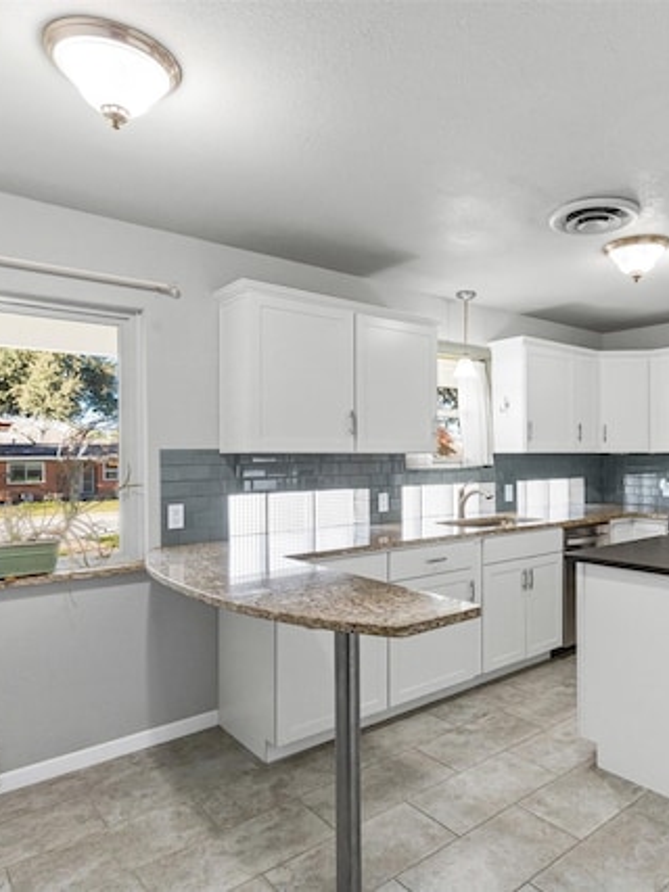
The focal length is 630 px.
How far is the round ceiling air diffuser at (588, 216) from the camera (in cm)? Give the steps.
Opposite edges: (551, 216), (639, 216)
Real size ≈ 37.9 cm
Apparent size = 639 − 551 = 88 px
Distance = focal length × real size / apparent size = 630 × 37.9 / 88 = 271.3 cm
